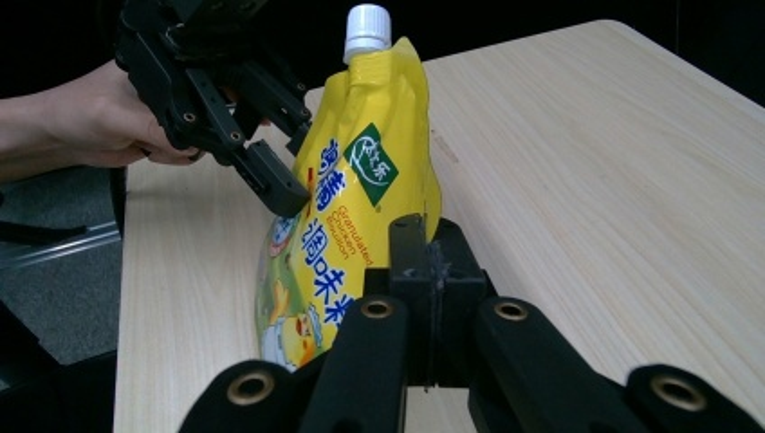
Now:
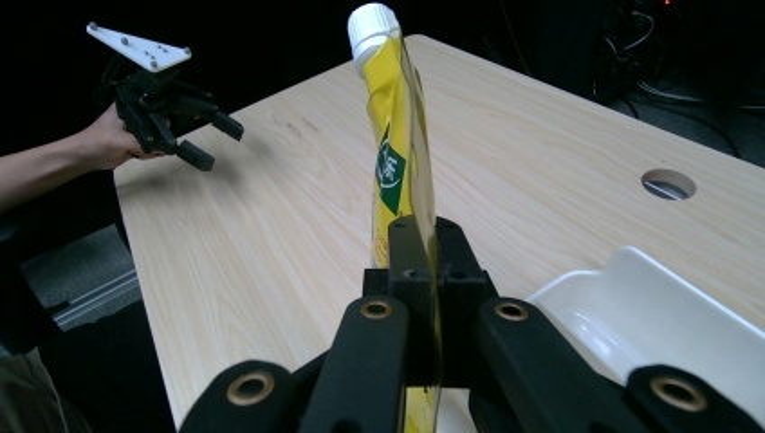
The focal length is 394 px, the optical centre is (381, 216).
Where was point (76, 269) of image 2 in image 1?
[101, 190]
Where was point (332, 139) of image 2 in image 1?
[481, 191]
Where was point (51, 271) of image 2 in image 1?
[76, 184]
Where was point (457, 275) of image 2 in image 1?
on the gripper
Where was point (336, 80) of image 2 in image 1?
[486, 71]
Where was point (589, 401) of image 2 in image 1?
on the gripper
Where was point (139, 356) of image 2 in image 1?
out of view
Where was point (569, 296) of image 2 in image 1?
out of view
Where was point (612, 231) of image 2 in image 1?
out of view
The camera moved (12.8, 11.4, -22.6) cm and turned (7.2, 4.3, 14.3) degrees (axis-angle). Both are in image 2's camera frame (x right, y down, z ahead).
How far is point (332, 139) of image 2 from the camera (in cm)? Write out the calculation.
In image 1: (481, 191)
Lens distortion: small
With the camera's turn undone = (481, 191) rotated by (-7.2, -4.3, -14.3) degrees = (447, 220)
Shift in x = 447 − 332 = 115 px
Pixels from centre = 447 − 381 = 66 px
Depth = (focal length × move right − pixels from centre × move ahead) ÷ shift = (394 × 12.8 − 66 × (-22.6)) ÷ 115 = (5043.2 − (-1491.6)) ÷ 115 = 6534.8 ÷ 115 = 56.8 cm
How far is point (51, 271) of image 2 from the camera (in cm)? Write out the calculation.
In image 1: (76, 184)
Lens distortion: small
With the camera's turn undone = (76, 184) rotated by (-7.2, -4.3, -14.3) degrees = (30, 319)
Shift in y = 319 − 271 = 48 px
Pixels from centre = 319 − 216 = 103 px
Depth = (focal length × move down − pixels from centre × move ahead) ÷ shift = (394 × 11.4 − 103 × (-22.6)) ÷ 48 = (4491.6 − (-2327.8)) ÷ 48 = 6819.4 ÷ 48 = 142.1 cm
